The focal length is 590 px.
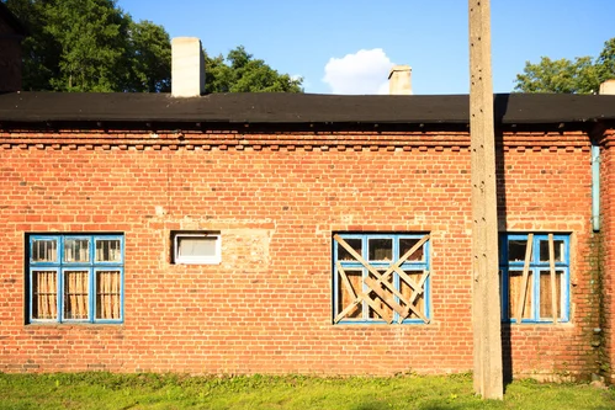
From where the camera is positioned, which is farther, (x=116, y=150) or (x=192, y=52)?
(x=192, y=52)

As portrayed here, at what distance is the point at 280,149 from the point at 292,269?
1953mm

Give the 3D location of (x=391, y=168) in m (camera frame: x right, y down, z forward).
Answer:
(1.37, -0.60, 9.60)

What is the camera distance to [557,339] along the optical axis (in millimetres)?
9394

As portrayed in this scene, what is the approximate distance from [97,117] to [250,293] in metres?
3.67

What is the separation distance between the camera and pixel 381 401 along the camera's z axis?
7975 millimetres

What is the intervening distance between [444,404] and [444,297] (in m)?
2.12

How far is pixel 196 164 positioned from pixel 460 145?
4.31 meters

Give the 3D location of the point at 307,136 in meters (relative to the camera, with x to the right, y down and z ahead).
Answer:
(0.00, -1.12, 9.58)

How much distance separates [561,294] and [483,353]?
8.61 ft

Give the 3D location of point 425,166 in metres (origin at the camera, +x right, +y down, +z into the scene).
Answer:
(1.94, -0.63, 9.58)

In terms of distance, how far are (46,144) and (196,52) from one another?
3.36 m

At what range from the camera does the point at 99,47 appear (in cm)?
3264

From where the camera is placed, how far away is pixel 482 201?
7659 mm

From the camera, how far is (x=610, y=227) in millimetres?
9021

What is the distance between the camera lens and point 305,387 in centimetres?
882

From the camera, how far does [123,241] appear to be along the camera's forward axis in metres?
9.62

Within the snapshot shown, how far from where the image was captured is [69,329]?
953 cm

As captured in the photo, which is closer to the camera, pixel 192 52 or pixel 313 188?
pixel 313 188

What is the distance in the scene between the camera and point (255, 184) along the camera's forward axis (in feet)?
31.5
